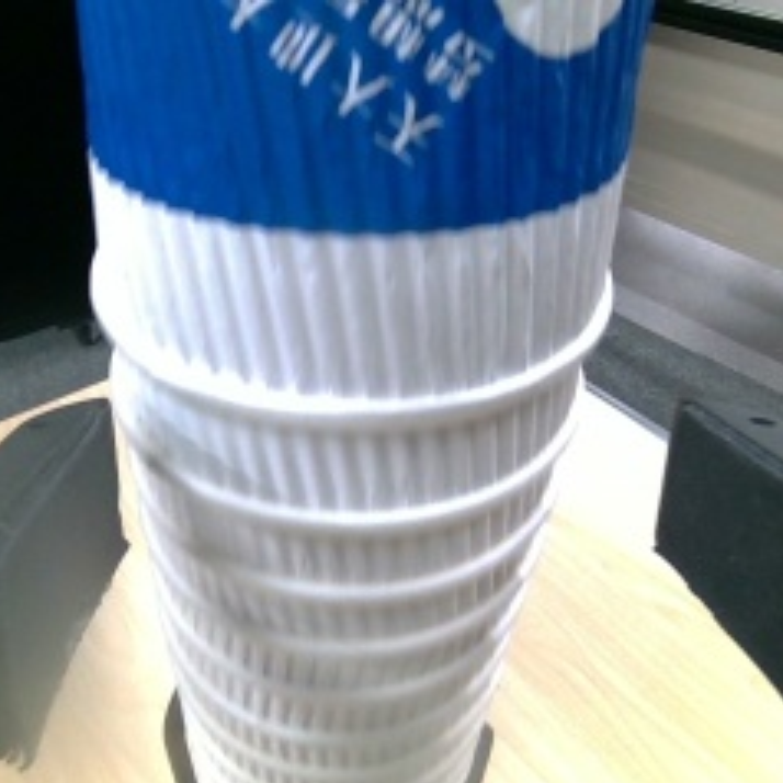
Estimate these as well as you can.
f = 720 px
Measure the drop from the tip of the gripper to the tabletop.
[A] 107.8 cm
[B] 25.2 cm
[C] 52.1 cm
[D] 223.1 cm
[B]
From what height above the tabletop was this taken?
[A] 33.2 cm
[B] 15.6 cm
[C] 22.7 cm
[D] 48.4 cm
[A]
